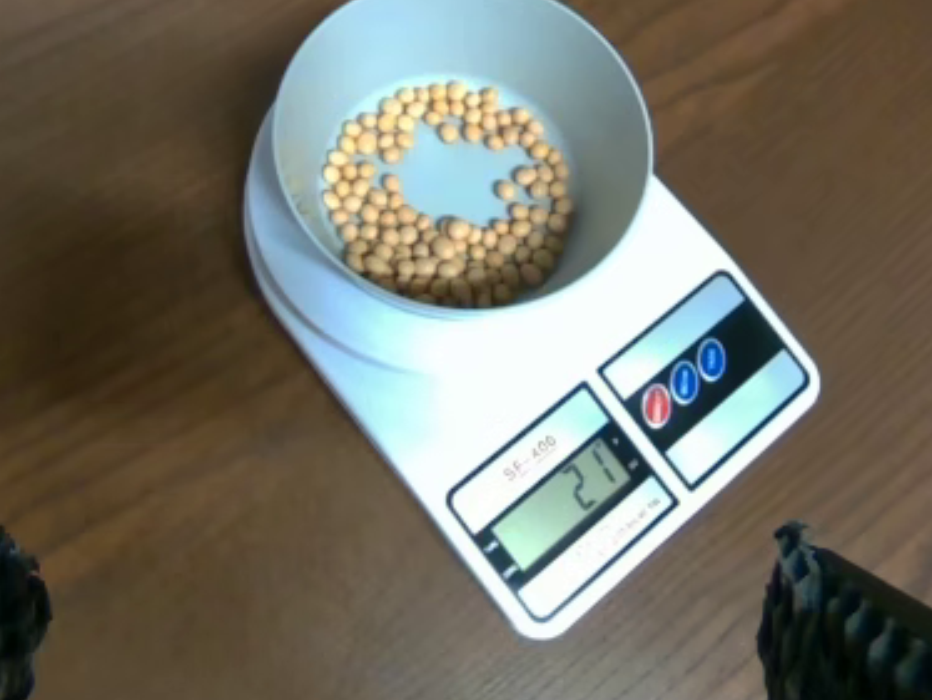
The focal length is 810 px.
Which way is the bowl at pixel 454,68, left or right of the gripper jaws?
I'm going with right.
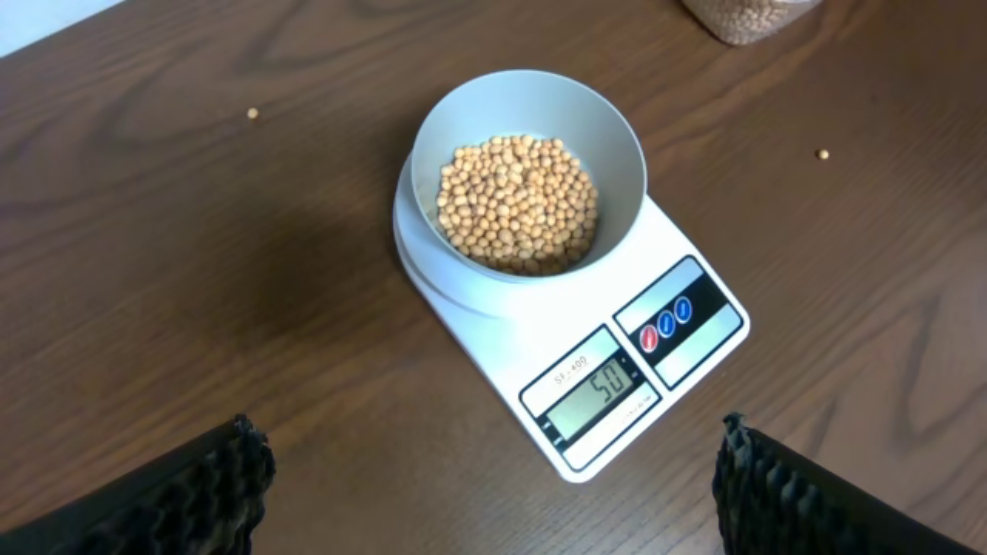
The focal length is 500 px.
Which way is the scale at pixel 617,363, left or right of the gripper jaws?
I'm going with right.
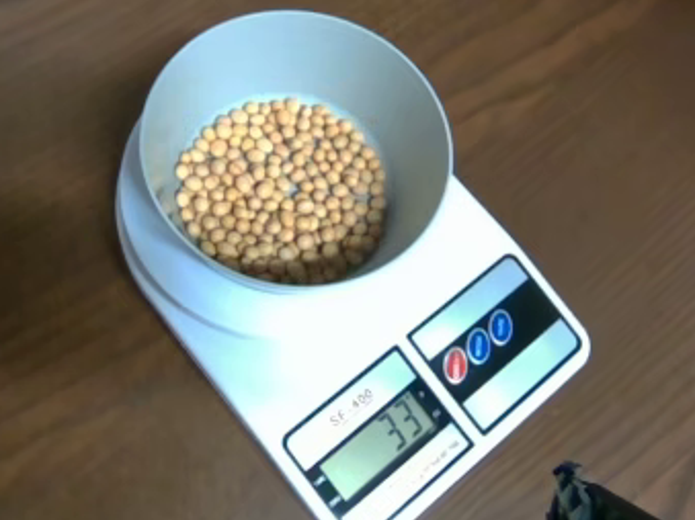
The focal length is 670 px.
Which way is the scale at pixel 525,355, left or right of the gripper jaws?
I'm going with right.
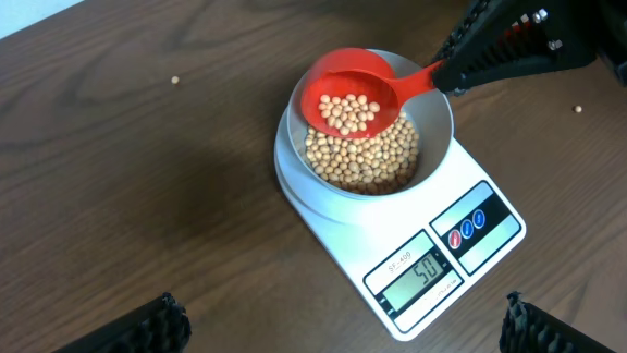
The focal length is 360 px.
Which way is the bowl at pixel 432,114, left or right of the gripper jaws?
I'm going with right.
